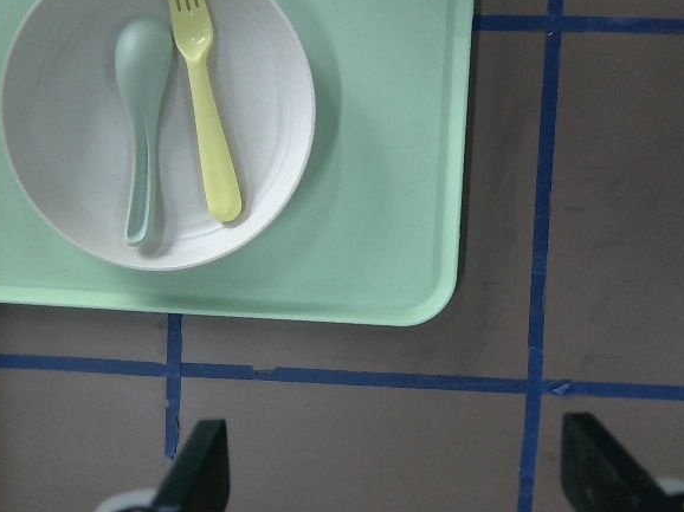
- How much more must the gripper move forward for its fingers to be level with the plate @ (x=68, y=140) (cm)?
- 21 cm
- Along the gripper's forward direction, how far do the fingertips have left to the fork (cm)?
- 20 cm
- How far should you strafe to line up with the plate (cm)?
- Left 20 cm
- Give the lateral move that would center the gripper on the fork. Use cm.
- Left 11 cm
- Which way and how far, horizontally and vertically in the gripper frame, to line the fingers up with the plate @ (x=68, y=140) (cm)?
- Left 20 cm, up 10 cm
